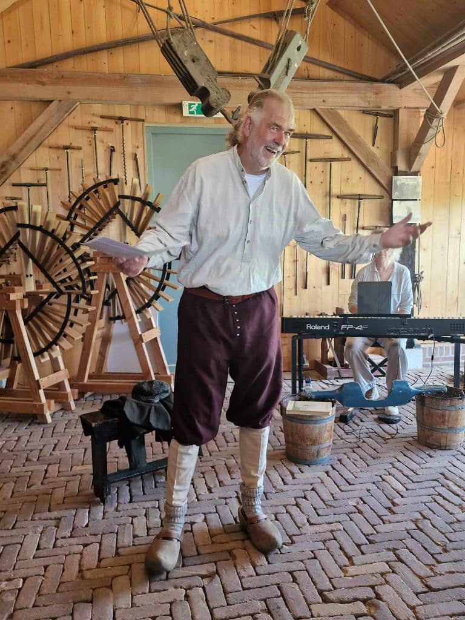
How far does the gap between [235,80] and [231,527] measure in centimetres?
409

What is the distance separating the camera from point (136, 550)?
7.06 ft

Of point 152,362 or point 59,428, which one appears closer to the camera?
point 59,428

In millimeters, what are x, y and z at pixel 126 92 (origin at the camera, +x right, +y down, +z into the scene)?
(-999, -2057, 4656)

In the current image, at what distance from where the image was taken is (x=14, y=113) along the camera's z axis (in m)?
4.63

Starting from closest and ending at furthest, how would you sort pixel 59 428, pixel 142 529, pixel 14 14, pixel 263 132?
pixel 263 132, pixel 142 529, pixel 59 428, pixel 14 14

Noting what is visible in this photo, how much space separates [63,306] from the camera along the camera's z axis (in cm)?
433

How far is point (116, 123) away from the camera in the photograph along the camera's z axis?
475 centimetres

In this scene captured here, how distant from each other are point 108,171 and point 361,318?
2838 mm

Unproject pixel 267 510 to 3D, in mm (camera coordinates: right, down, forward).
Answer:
(178, 1008, 2475)

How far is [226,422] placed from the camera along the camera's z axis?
377cm

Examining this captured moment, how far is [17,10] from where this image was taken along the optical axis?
4551 mm

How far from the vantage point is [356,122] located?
17.0ft

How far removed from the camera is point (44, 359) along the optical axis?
398 centimetres

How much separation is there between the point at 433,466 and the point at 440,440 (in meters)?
0.28

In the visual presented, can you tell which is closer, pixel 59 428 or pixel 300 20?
pixel 59 428

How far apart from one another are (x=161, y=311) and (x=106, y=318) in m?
0.73

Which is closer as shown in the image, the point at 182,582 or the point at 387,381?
the point at 182,582

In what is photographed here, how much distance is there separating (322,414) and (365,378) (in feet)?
3.86

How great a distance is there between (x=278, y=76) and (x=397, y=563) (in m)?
3.01

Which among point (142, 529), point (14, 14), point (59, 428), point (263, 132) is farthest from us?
point (14, 14)

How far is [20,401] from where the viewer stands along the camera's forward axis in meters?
3.83

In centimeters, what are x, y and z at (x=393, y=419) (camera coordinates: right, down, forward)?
(120, 82, 368)
